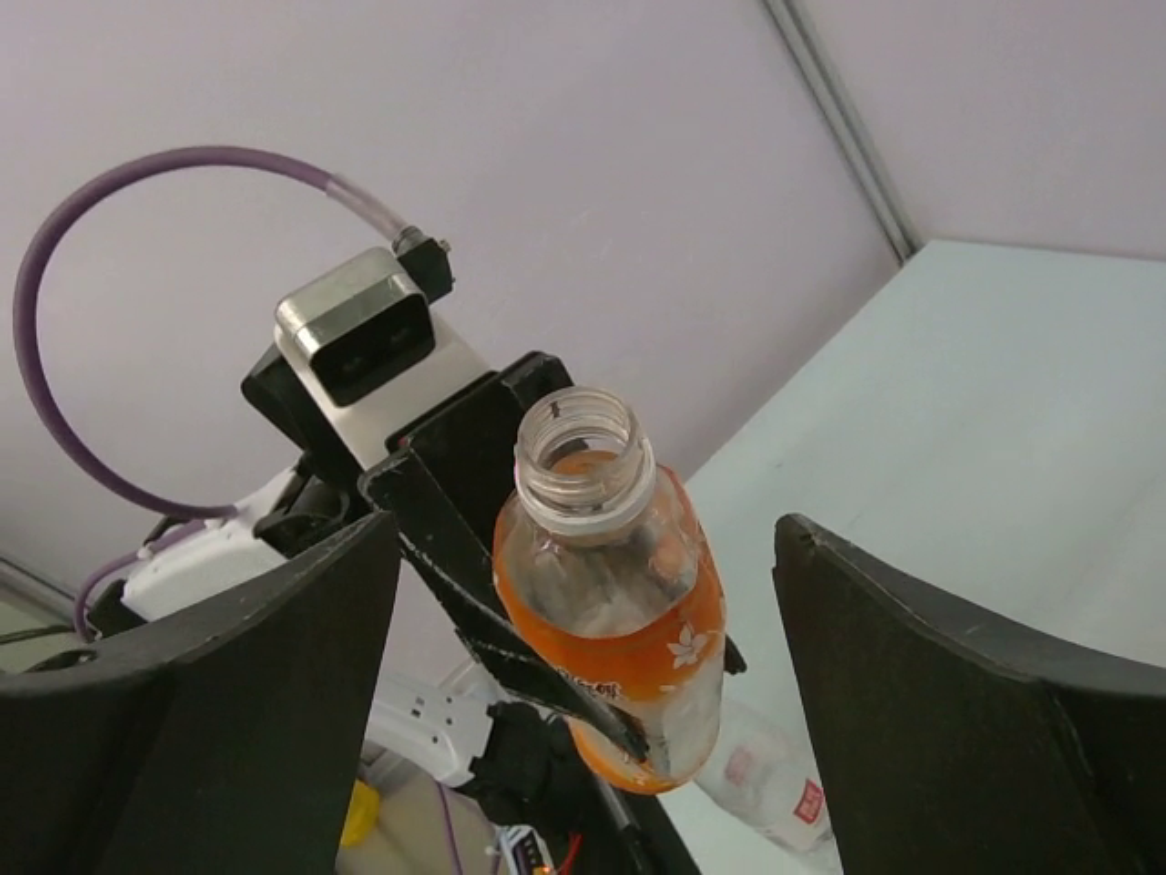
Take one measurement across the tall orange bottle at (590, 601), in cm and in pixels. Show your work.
Real size ≈ 5.1 cm
Opposite edges: (523, 635), (705, 544)
Apparent size = √((705 − 523)² + (635 − 544)²) = 203 px
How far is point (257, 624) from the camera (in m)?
0.09
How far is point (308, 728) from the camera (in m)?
0.10
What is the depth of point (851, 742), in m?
0.10
